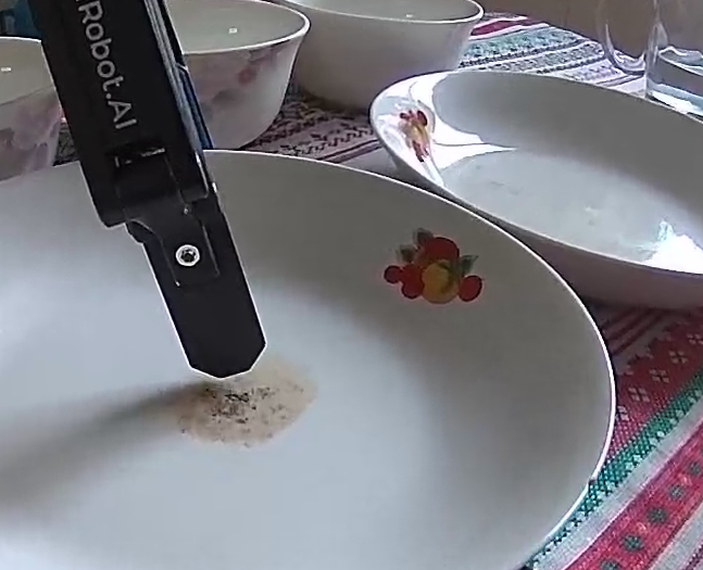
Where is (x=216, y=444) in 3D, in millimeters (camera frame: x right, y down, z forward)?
(-28, 34, 166)

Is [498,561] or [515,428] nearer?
[498,561]

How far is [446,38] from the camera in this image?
0.370 m

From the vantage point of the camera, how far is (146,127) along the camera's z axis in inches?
5.58

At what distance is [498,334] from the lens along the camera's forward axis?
7.41 inches

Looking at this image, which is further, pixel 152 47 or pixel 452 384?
pixel 452 384

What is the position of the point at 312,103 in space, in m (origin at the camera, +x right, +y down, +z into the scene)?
(-0.018, -0.091, 0.401)

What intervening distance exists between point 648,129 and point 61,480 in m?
0.309

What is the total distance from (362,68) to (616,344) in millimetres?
186

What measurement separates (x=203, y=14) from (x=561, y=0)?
0.882 metres

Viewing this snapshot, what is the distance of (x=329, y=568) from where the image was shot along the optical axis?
141 mm

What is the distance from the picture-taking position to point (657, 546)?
0.581 ft

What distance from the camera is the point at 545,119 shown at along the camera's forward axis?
0.369 metres

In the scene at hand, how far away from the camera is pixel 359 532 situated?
149 mm

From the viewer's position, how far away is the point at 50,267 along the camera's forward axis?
7.63 inches

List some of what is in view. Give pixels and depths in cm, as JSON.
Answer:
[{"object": "stained plate", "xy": [212, 407], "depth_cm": 17.6}]

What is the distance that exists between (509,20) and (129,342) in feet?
1.729
